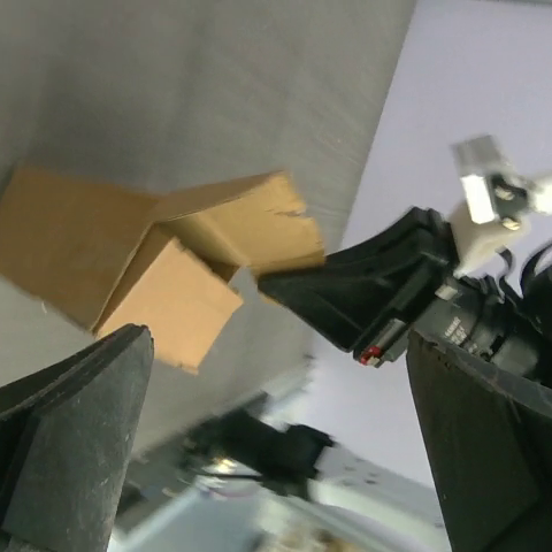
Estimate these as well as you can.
Which way should the end effector shift to line up with the box at (109, 253), left or right?
A: right
B: left
Answer: B: left
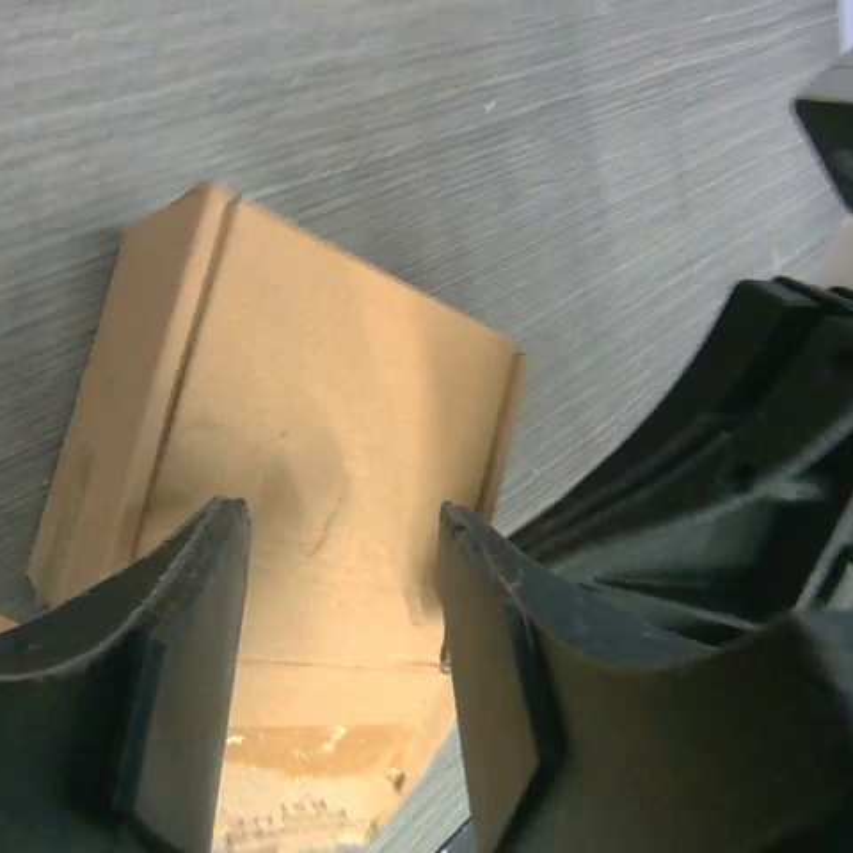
Which way should the end effector shift to line up with the box at (267, 372), left or right?
A: left
B: right
Answer: A: left
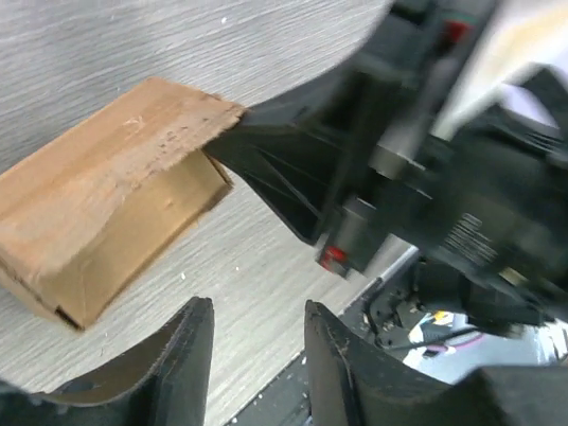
Which way should the end effector shift to line up with the box at (71, 222), left or right?
A: left
B: right
Answer: A: left
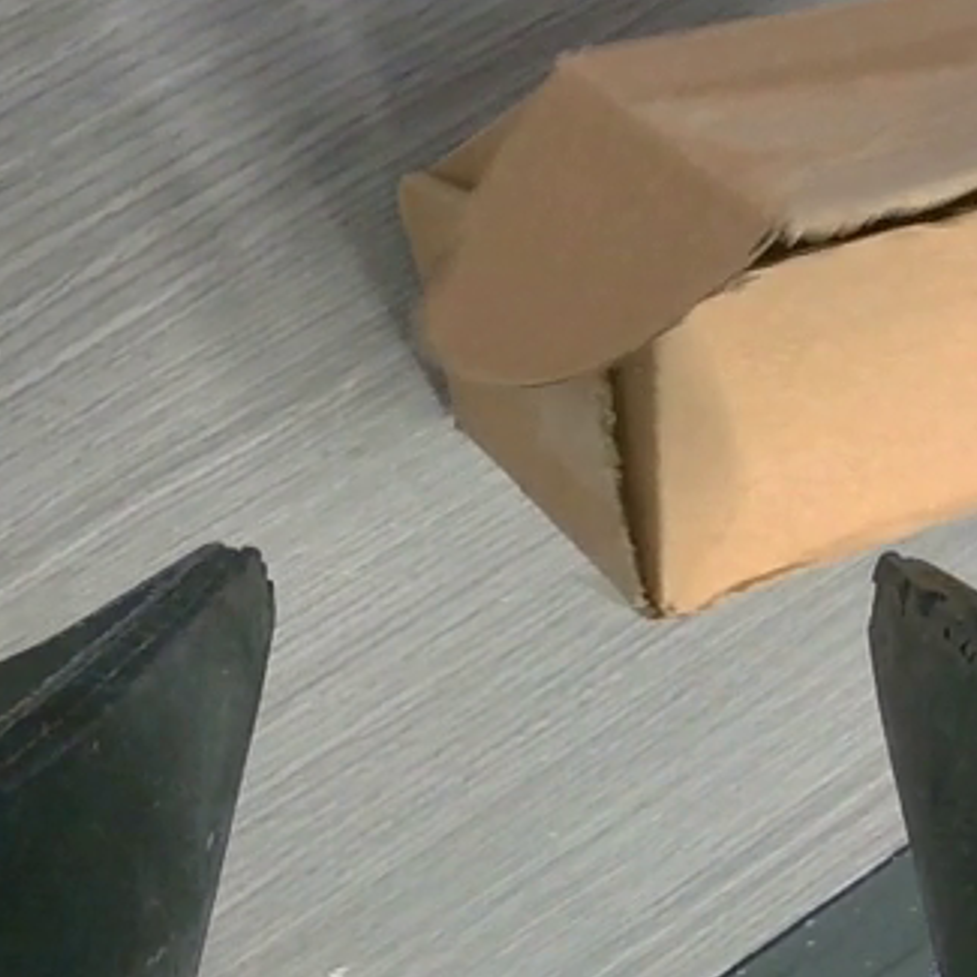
Which way should the end effector shift to line up with the carton at (795, 290), left or right?
A: left
B: right
Answer: B: right
